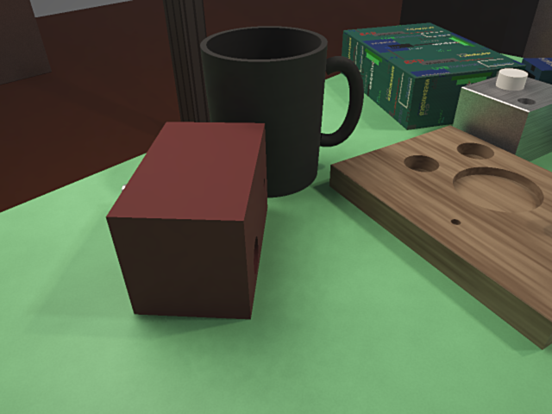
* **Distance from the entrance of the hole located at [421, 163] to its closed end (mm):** 11 millimetres
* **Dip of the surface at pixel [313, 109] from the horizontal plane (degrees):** 88°
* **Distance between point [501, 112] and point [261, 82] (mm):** 185 millimetres
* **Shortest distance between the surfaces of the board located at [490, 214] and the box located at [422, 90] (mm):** 34 millimetres
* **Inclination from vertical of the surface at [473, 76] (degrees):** 1°
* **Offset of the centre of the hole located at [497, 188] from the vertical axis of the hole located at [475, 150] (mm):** 50 millimetres
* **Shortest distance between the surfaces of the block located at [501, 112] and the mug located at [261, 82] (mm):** 90 millimetres
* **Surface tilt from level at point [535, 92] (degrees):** 0°
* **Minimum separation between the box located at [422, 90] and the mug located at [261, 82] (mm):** 77 millimetres
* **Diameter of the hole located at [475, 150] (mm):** 26 millimetres
